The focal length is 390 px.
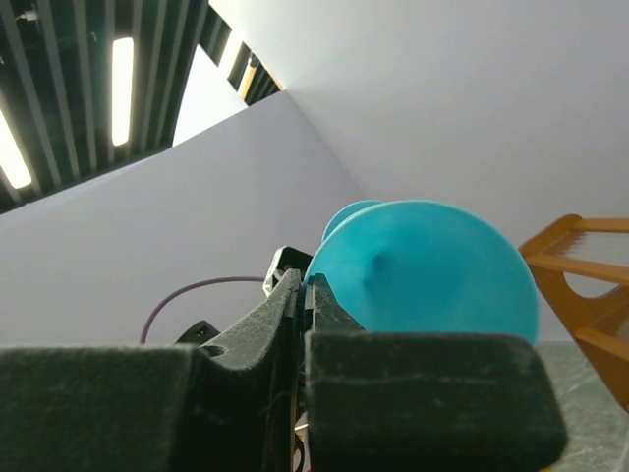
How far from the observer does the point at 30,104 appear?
225.4 centimetres

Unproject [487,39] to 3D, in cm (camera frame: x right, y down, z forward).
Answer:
(27.2, -31.7, 62.7)

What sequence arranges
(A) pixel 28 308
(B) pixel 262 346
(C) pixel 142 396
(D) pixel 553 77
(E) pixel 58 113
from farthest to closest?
1. (E) pixel 58 113
2. (A) pixel 28 308
3. (D) pixel 553 77
4. (B) pixel 262 346
5. (C) pixel 142 396

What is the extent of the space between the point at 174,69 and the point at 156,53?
23.4 centimetres

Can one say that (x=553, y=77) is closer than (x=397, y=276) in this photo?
No

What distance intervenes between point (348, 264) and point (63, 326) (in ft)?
2.62

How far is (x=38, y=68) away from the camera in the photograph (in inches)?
83.02

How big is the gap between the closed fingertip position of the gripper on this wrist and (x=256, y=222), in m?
0.81

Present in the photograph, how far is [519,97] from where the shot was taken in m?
0.64

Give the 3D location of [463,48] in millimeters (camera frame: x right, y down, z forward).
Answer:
(245, -319, 663)

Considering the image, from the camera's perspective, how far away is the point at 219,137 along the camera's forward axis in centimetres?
97.2

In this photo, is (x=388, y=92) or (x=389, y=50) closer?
(x=389, y=50)

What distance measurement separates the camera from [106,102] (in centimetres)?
267.2

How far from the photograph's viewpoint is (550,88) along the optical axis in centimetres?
59.9

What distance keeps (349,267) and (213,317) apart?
2.430ft

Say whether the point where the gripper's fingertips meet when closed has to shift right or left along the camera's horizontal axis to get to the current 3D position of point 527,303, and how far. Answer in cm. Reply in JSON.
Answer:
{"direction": "right", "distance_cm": 7.7}

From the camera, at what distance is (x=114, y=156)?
3.23 metres

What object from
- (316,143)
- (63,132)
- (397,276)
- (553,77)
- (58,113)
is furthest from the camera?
(63,132)

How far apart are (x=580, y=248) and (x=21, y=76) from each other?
2.65 meters

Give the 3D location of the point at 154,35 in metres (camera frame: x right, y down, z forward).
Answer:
(-1.057, -1.248, 2.421)

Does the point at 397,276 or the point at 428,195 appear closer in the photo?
the point at 397,276

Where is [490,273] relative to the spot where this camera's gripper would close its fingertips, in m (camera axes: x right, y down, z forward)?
(0.070, -0.001, 0.002)

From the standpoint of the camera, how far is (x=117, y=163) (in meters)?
3.33

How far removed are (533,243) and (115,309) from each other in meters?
0.79

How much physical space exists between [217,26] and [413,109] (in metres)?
2.48

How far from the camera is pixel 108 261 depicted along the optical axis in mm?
815

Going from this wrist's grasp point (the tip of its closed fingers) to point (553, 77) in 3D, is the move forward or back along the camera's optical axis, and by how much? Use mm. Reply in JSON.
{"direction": "forward", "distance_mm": 439}
